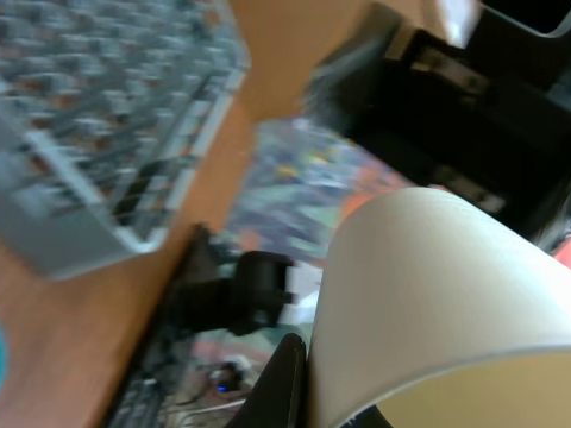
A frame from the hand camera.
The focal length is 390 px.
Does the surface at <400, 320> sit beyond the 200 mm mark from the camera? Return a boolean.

false

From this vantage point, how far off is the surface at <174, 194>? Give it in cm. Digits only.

40.9

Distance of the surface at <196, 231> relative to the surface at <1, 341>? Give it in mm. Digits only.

296

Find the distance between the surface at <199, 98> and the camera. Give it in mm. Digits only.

574

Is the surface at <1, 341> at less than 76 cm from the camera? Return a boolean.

true

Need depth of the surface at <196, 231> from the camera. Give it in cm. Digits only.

58.0

